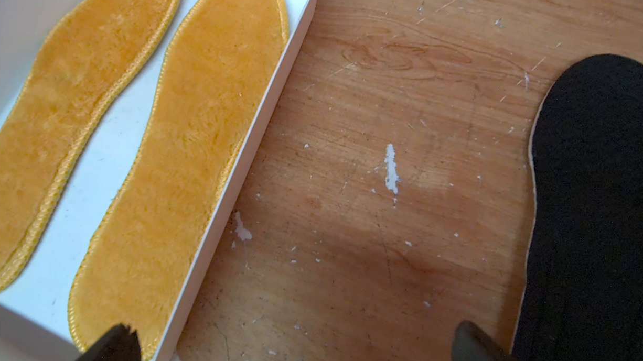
Which edge should a side-to-side scan start from, right or left, if the yellow insole @ (101, 43) is meant to come ahead of the black insole @ (608, 312)?
Answer: left
If the next step is backing off from the yellow insole @ (101, 43), which way, left or right in the camera image, should the gripper head?
Answer: right
Want the black insole @ (608, 312) farther from the image centre? Push it from which side, right or left?
Answer: left
In a coordinate system for this image where y increases upward, would the yellow insole @ (101, 43) get a lower y value than the black insole @ (608, 312)?
Answer: no
Would the black insole @ (608, 312) have a bigger row number than the yellow insole @ (101, 43) in an image array where row 0 is the top?
Answer: yes
